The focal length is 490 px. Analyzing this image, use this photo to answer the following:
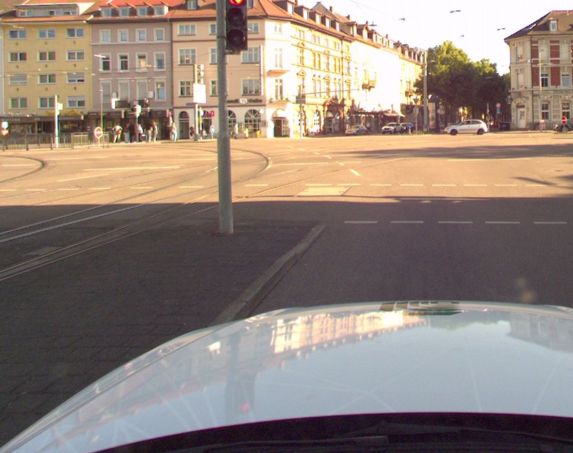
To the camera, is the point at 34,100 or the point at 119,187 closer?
the point at 119,187

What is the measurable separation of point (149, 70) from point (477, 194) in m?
59.4

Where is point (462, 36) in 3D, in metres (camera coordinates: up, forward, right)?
(8.73, 20.99, 8.25)

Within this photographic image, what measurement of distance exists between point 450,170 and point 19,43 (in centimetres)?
6680

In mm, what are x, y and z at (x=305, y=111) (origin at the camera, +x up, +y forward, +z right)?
(14379, 62804, 2457)

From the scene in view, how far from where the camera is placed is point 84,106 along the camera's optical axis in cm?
6487

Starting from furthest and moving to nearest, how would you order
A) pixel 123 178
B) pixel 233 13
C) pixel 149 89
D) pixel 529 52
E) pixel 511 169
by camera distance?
pixel 149 89 → pixel 529 52 → pixel 123 178 → pixel 511 169 → pixel 233 13

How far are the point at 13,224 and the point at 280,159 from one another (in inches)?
439

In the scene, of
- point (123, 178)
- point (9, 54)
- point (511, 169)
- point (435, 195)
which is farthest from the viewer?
point (9, 54)

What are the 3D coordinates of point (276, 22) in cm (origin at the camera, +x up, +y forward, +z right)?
(2393, 5720, -131)

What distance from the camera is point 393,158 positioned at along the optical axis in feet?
56.2

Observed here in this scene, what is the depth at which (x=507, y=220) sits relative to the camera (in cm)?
674

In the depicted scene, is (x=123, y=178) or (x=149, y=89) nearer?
(x=123, y=178)

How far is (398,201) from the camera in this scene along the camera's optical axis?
28.0 ft

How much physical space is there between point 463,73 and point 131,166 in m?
55.4

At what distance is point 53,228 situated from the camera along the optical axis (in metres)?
8.00

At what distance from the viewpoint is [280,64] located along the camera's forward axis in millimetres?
58736

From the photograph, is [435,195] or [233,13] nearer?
[233,13]

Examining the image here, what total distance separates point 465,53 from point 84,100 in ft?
161

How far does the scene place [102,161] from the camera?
21979 mm

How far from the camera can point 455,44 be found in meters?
62.1

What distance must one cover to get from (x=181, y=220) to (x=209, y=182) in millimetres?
4831

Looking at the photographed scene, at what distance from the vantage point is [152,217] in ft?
27.5
